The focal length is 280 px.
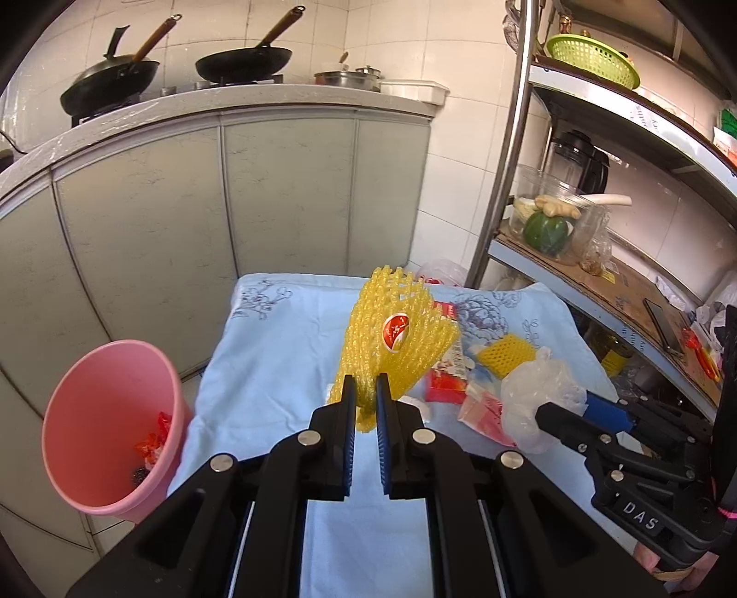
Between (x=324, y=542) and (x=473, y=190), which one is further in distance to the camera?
(x=473, y=190)

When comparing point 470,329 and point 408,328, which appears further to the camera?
point 470,329

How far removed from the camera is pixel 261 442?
0.22 meters

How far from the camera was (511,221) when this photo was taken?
0.54 meters

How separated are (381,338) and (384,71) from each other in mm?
1274

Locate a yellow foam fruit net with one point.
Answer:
(396, 341)

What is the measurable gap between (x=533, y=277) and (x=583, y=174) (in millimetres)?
335

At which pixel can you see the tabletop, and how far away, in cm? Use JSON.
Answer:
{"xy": [277, 350], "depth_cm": 30.0}

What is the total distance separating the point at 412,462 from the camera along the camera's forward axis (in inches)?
2.82

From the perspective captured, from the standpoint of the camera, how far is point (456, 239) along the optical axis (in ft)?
3.49

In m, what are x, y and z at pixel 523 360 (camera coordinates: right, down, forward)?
(0.189, 0.058, 0.302)

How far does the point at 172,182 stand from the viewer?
0.45 meters

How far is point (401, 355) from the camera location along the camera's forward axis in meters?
0.13

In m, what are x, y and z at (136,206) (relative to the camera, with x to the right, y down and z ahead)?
(-0.473, -0.219, 0.410)

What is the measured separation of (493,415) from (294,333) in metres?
0.23

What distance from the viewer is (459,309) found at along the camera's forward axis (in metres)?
0.38

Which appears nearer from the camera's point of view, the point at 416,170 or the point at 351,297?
the point at 351,297

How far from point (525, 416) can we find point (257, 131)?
697 mm

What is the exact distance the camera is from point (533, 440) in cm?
14.6
